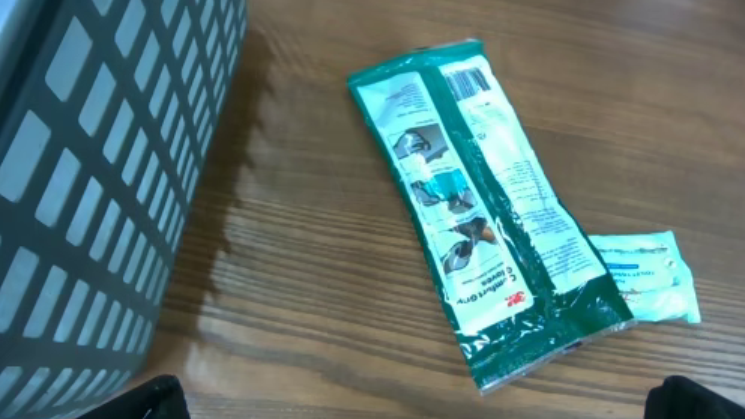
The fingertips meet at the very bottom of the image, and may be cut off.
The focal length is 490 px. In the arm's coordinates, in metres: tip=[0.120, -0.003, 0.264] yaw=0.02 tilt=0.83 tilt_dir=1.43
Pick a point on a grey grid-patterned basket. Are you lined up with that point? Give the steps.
Grey grid-patterned basket: pixel (78, 183)
Going straight down, the gripper lands at: (356, 407)
Gap right in the image ≈ -0.125 m
Gap up in the image ≈ 0.082 m
Image right, in the arm's axes = (cos(yaw), sin(yaw)) = (cos(0.02), sin(0.02)) = (1.000, 0.020)
Image up, in the arm's axes = (-sin(yaw), cos(yaw)) = (-0.020, 1.000)
Move = gap right × image right + gap up × image up = -0.125 × (1.000, 0.020) + 0.082 × (-0.020, 1.000) = (-0.127, 0.080) m
Target = tip + move = (0.120, -0.003) + (-0.127, 0.080) = (-0.007, 0.077) m
Length of the move = √((-0.127)² + 0.080²) = 0.150 m
Lined up (within 0.02 m)? 0.150 ≥ 0.02, so no
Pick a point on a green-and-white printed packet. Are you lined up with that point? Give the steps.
Green-and-white printed packet: pixel (485, 215)
Going straight down, the gripper lands at: (356, 407)
Gap right in the image ≈ 0.094 m
Gap up in the image ≈ 0.149 m
Image right, in the arm's axes = (cos(yaw), sin(yaw)) = (cos(0.02), sin(0.02)) = (1.000, 0.020)
Image up, in the arm's axes = (-sin(yaw), cos(yaw)) = (-0.020, 1.000)
Move = gap right × image right + gap up × image up = 0.094 × (1.000, 0.020) + 0.149 × (-0.020, 1.000) = (0.091, 0.151) m
Target = tip + move = (0.120, -0.003) + (0.091, 0.151) = (0.211, 0.148) m
Length of the move = √(0.091² + 0.151²) = 0.176 m
Lined up (within 0.02 m)? 0.176 ≥ 0.02, so no
